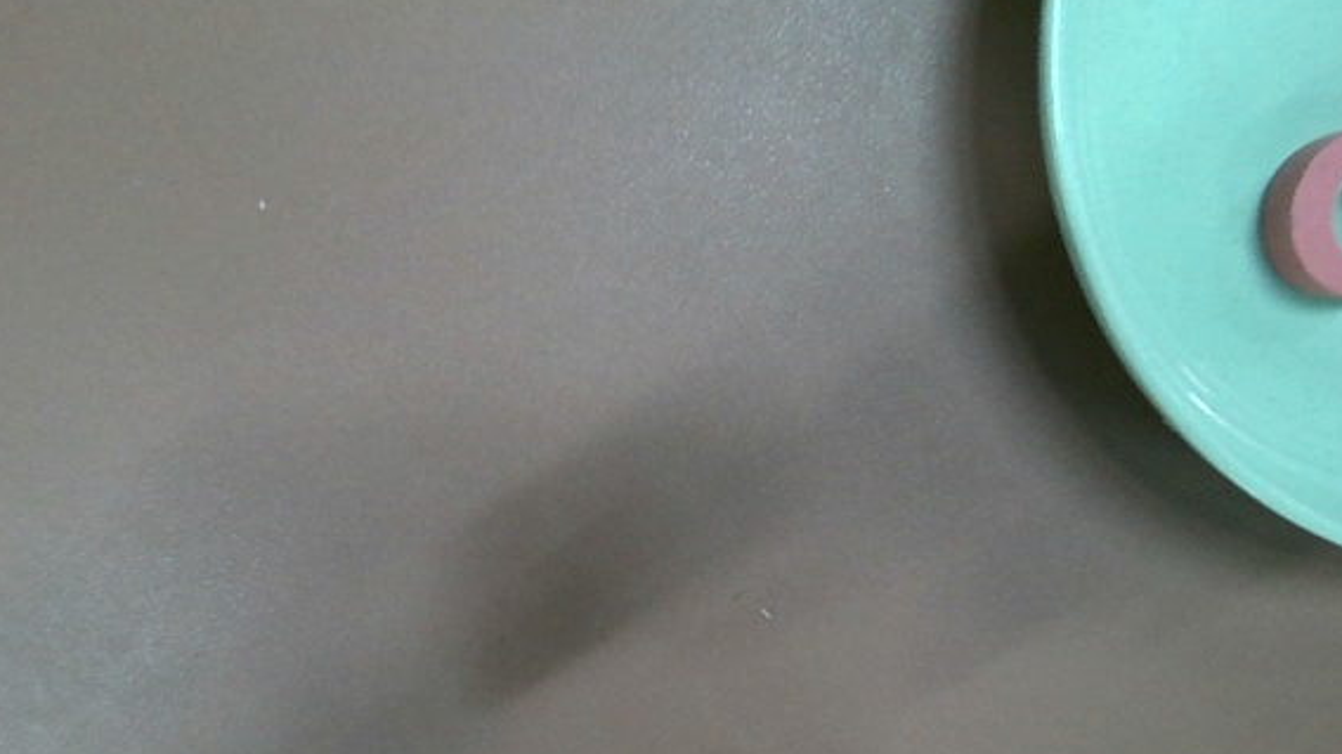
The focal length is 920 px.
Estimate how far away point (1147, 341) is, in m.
0.16
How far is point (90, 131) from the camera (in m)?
0.18
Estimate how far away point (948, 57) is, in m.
0.18
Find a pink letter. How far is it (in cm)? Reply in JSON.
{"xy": [1314, 216], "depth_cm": 17.1}
